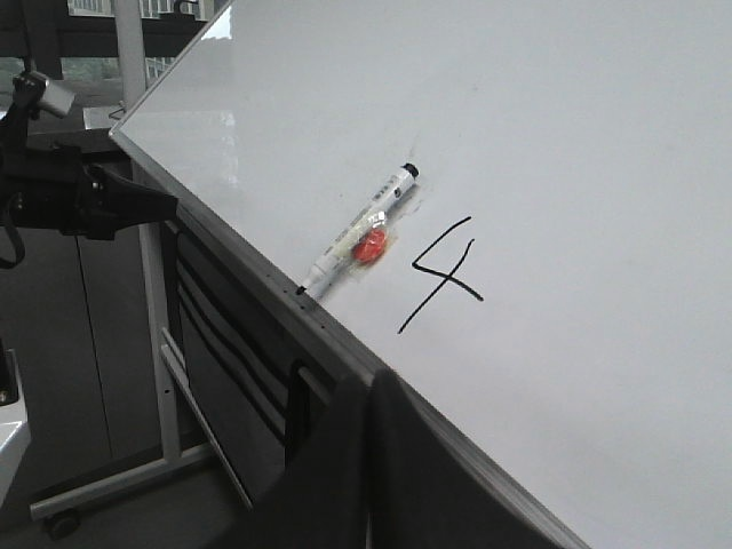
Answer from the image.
Find the depth of the point at (596, 415). Give it in m. Leave out the unit. Answer: 0.273
How much more distant from the viewpoint is the wheel at (63, 526) than the marker at (391, 192) in m? Leave out the unit. Answer: 0.842
Could you estimate how far the point at (329, 379) is from the camera in m? Leave out the unit. Answer: 0.404
Pick the farther one: the point at (324, 310) or the point at (502, 347). Answer: point at (324, 310)
